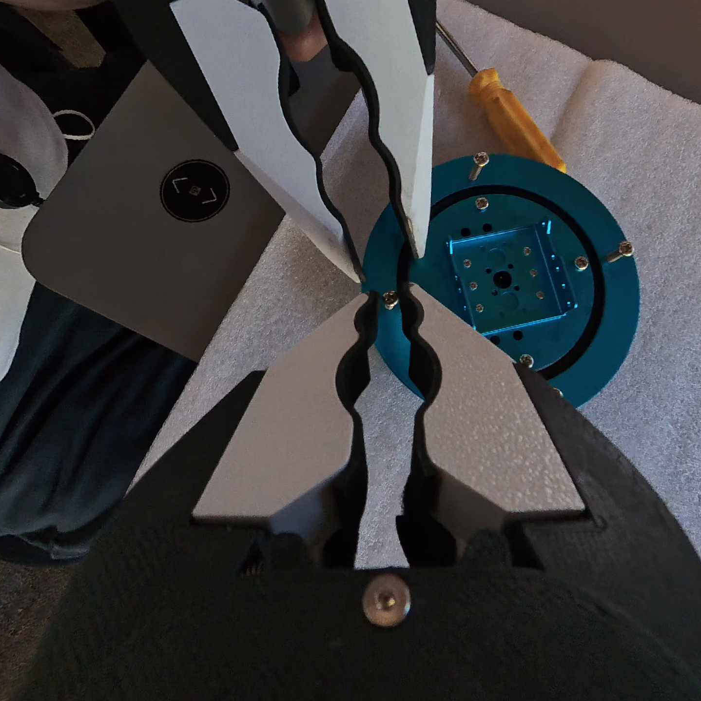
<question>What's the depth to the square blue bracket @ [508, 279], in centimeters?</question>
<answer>about 16.3 cm</answer>
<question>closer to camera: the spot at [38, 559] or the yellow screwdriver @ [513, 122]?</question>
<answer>the yellow screwdriver @ [513, 122]</answer>
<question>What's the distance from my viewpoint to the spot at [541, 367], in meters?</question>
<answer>about 0.155 m</answer>
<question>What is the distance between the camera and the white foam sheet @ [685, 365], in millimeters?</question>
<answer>about 174 mm</answer>
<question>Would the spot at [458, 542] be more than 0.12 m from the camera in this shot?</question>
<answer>no</answer>
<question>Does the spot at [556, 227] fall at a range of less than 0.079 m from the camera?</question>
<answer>no</answer>
